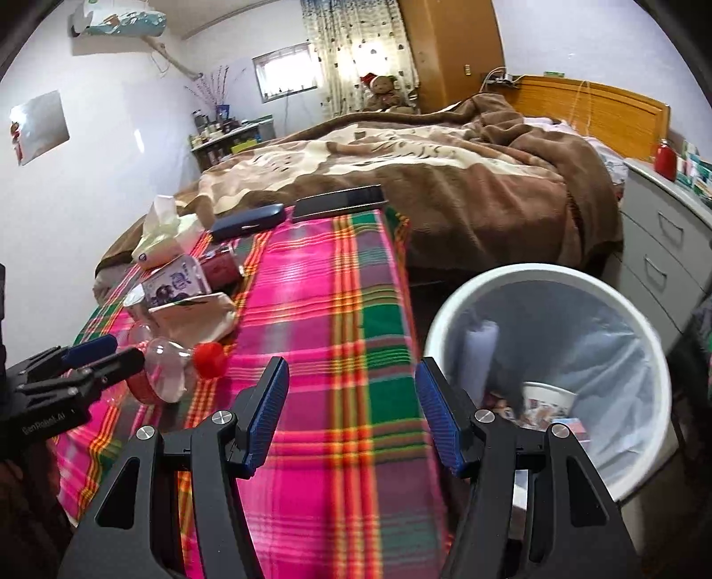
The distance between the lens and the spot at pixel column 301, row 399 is 0.19 meters.
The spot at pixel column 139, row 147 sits 1.32 meters from the camera.
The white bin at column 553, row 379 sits 0.24 meters from the camera.
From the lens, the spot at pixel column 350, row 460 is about 0.15 meters away.
